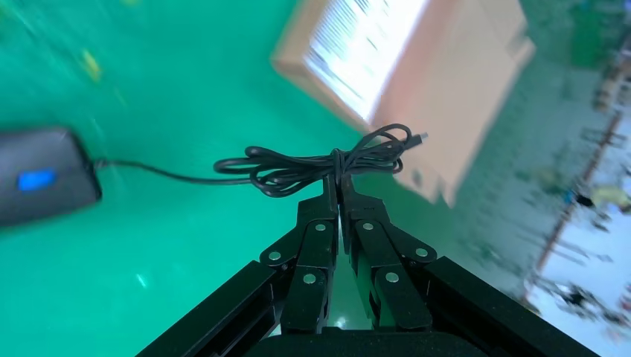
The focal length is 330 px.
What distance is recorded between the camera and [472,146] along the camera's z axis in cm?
57.1

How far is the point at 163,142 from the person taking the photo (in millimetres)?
278

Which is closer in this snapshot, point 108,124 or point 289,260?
point 289,260

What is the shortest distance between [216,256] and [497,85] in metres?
0.521

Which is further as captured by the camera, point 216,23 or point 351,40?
point 351,40

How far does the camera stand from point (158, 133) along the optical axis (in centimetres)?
27.3

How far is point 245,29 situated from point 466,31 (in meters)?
0.314

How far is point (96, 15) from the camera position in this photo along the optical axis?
218mm

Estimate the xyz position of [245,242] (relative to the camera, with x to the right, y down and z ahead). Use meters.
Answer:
(-0.085, 0.071, 0.382)

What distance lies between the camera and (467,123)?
1.752ft

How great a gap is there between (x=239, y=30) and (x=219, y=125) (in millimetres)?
88

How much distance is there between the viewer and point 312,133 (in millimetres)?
395

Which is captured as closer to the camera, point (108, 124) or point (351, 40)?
point (108, 124)

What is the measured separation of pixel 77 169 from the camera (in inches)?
9.07

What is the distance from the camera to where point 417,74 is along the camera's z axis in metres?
0.417

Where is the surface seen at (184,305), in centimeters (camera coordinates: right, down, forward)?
(-14.6, 13.5, 35.3)

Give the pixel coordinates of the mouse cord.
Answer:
(327, 166)

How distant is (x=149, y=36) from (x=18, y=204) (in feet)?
0.486
